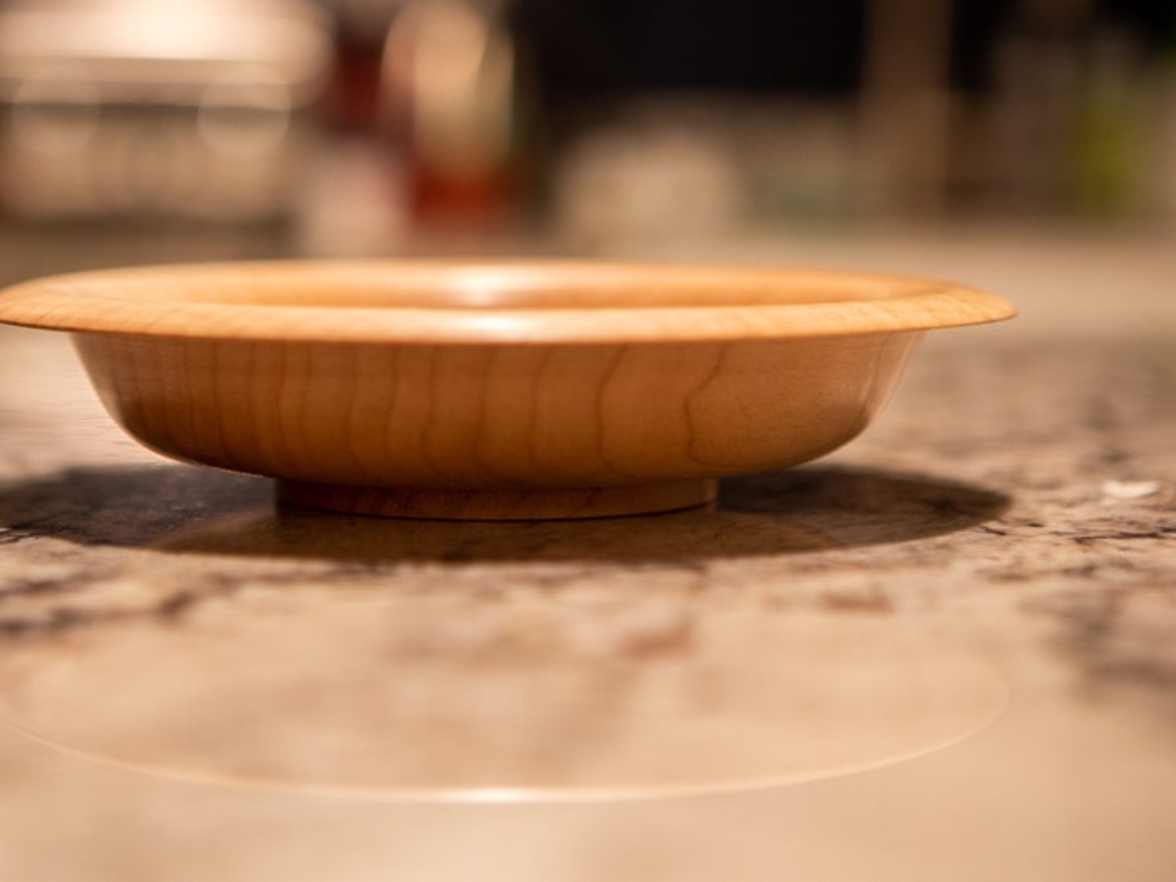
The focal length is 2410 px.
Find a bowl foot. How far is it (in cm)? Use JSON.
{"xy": [499, 502], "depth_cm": 39.0}
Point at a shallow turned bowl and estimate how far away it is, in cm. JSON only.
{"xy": [489, 370], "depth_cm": 34.8}
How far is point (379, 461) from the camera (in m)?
0.37
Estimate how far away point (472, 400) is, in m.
0.35
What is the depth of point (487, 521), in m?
0.39
